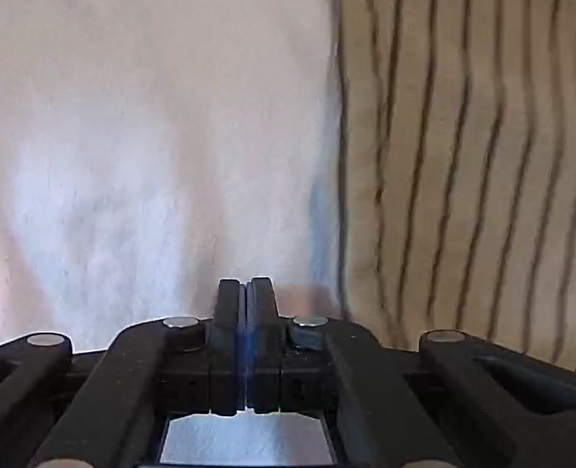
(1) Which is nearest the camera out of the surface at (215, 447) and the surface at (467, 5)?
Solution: the surface at (215, 447)
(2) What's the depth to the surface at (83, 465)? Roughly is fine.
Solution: 6 centimetres
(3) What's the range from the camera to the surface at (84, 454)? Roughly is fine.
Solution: 7 centimetres
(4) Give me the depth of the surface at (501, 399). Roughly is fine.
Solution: 8 centimetres
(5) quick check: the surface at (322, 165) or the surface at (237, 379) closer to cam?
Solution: the surface at (237, 379)
